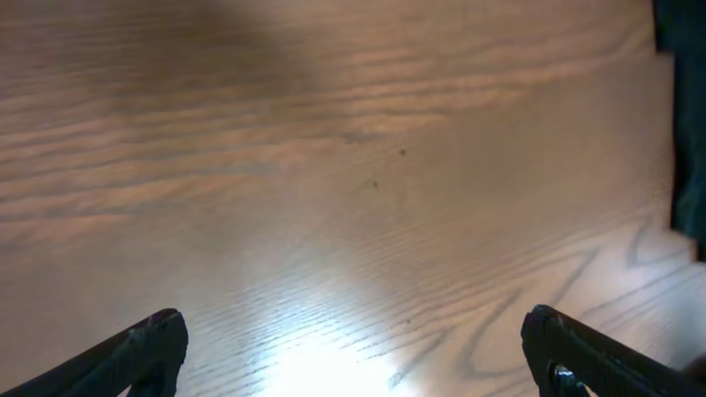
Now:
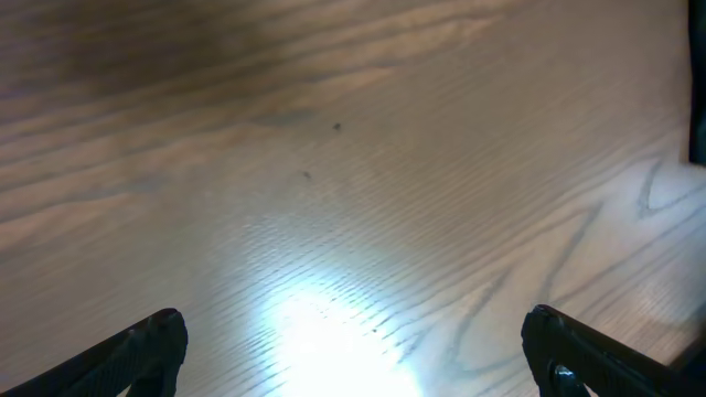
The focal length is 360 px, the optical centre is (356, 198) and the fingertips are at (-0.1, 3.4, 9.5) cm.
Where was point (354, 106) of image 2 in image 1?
[417, 138]
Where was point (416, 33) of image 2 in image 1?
[468, 93]
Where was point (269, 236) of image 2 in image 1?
[338, 228]
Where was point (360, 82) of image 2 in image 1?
[424, 121]
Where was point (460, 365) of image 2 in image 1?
[472, 366]
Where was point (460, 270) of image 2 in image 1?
[481, 283]
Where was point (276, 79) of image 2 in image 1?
[363, 109]
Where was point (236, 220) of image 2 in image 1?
[317, 210]
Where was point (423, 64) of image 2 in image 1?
[471, 116]
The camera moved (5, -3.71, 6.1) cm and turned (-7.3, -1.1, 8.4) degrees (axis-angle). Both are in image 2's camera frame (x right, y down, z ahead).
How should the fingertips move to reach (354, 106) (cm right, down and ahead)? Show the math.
Match in image 1: (417, 138)
Lens distortion: small
With the camera's turn undone = (417, 138) rotated by (7.3, 1.1, -8.4) degrees = (413, 80)
Parallax in x = 413 − 354 = 59 px
Pixels from centre = 413 − 356 = 57 px
Depth = (focal length × move right − pixels from centre × move ahead) ÷ parallax = (360 × 5 − 57 × 6.1) ÷ 59 = (1800 − 347.7) ÷ 59 = 1452.3 ÷ 59 = 24.6 cm
Right of the camera = (x − centre x) × depth ÷ focal length = (354 − 356) × 24.6 ÷ 360 = -0.1 cm
Down from the camera = (y − centre y) × depth ÷ focal length = (106 − 198) × 24.6 ÷ 360 = -6.3 cm
Offset = (right, down, depth) − fingertips = (-0.1, -6.3, 24.6) − (-0.1, 3.4, 9.5) = (0.0, -9.7, 15.1) cm
Would the fingertips close on that exact spot? no
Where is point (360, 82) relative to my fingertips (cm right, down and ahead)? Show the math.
Match in image 1: (424, 121)
Lens distortion: small
With the camera's turn undone = (424, 121) rotated by (7.3, 1.1, -8.4) degrees = (418, 61)
Parallax in x = 418 − 360 = 58 px
Pixels from centre = 418 − 356 = 62 px
Depth = (focal length × move right − pixels from centre × move ahead) ÷ parallax = (360 × 5 − 62 × 6.1) ÷ 58 = (1800 − 378.2) ÷ 58 = 1421.8 ÷ 58 = 24.5 cm
Right of the camera = (x − centre x) × depth ÷ focal length = (360 − 356) × 24.5 ÷ 360 = 0.3 cm
Down from the camera = (y − centre y) × depth ÷ focal length = (82 − 198) × 24.5 ÷ 360 = -7.9 cm
Offset = (right, down, depth) − fingertips = (0.3, -7.9, 24.5) − (-0.1, 3.4, 9.5) = (0.4, -11.3, 15.0) cm
Would the fingertips close on that exact spot? no
